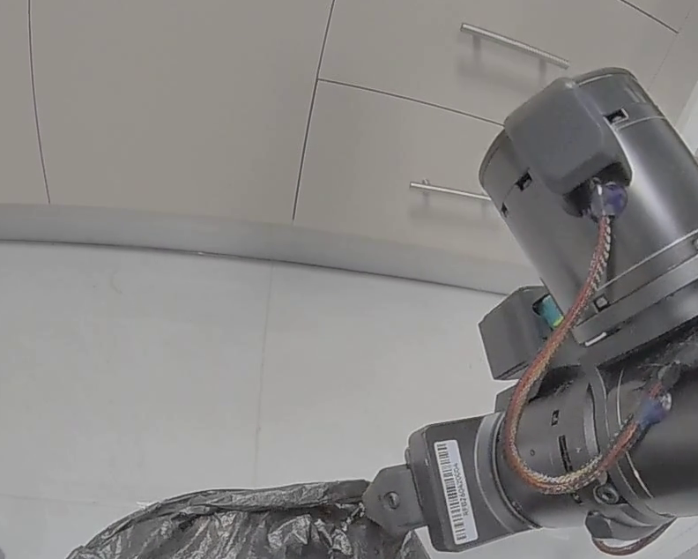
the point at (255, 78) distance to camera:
58.7 cm
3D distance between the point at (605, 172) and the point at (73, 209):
81.3 cm
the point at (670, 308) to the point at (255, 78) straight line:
59.1 cm
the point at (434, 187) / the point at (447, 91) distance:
13.8 cm
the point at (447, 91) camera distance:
60.3 cm
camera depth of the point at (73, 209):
72.4 cm
